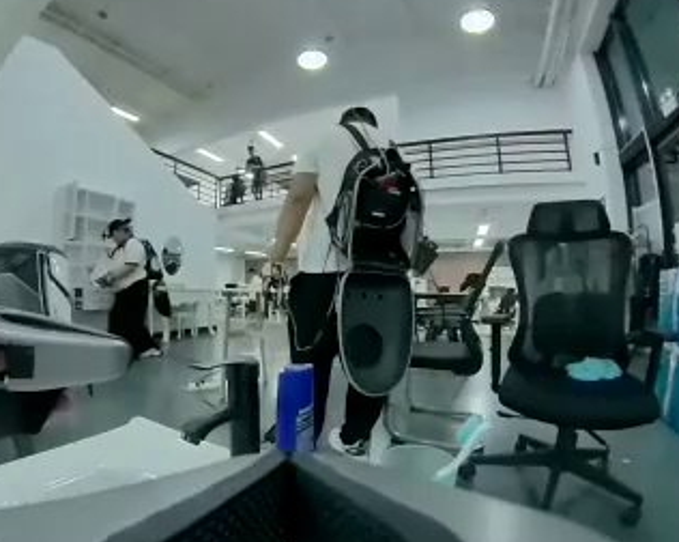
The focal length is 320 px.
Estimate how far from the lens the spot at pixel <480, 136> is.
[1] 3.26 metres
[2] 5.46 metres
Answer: 2
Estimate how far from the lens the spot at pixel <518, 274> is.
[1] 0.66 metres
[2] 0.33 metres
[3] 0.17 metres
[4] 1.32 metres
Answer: 4
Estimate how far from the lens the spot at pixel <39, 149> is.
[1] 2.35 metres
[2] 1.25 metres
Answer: 1
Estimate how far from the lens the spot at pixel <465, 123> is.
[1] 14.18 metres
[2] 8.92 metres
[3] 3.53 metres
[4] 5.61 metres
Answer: 4
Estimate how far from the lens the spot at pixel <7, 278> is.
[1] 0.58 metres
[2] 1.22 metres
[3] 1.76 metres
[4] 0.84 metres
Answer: 2
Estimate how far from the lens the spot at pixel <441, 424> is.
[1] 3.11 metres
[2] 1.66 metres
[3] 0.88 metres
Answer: 2
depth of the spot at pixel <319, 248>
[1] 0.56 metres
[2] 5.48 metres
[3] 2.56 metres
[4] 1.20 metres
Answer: 4
